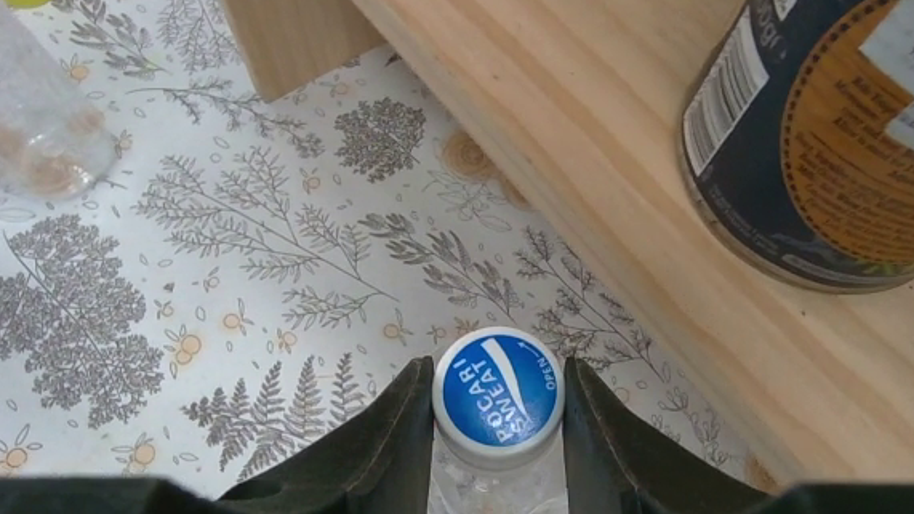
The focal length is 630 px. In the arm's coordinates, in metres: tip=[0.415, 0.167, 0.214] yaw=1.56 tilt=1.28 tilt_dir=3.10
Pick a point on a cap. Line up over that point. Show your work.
Cap: pixel (497, 396)
Going straight down, the gripper lands at: (500, 374)
Error right in the picture ≈ -0.003 m
Error up in the picture ≈ -0.010 m
Picture right, in the arm's axes = (cos(yaw), sin(yaw)) = (cos(1.56), sin(1.56)) = (0.011, 1.000)
Picture up, in the arm's axes = (-sin(yaw), cos(yaw)) = (-1.000, 0.011)
Move = error right · picture right + error up · picture up = -0.003 · (0.011, 1.000) + (-0.010) · (-1.000, 0.011) = (0.010, -0.003) m
Goal = tip + move = (0.415, 0.167) + (0.010, -0.003) = (0.425, 0.164) m
Length of the move = √(0.010² + (-0.003)²) = 0.010 m
Lined up before the move (within 0.02 m)? 0.010 < 0.02, so yes
